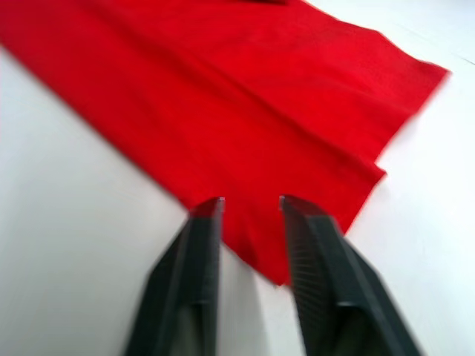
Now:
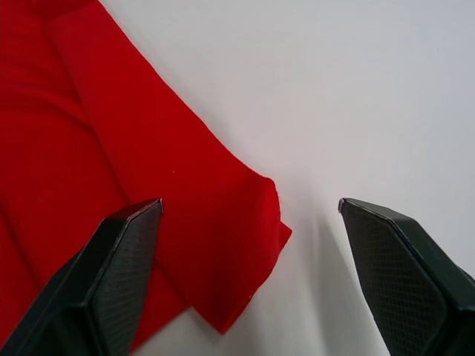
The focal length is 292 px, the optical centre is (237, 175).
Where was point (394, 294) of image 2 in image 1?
on the gripper
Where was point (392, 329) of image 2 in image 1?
on the gripper
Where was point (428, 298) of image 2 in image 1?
on the gripper
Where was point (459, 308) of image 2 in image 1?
on the gripper
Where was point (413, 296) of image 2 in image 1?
on the gripper
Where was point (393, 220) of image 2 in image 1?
on the gripper
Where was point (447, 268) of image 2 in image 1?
on the gripper
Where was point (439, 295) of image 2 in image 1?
on the gripper
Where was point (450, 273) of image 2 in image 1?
on the gripper
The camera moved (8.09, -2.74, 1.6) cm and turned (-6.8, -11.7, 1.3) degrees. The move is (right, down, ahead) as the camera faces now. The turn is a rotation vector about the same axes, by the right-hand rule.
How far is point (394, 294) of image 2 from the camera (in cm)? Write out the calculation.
Same point in image 1: it moves with the camera, so can't triangulate
Depth by eye ≈ 6.8 cm
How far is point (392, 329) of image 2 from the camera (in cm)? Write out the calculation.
Same point in image 1: it moves with the camera, so can't triangulate
Depth by eye ≈ 6.9 cm
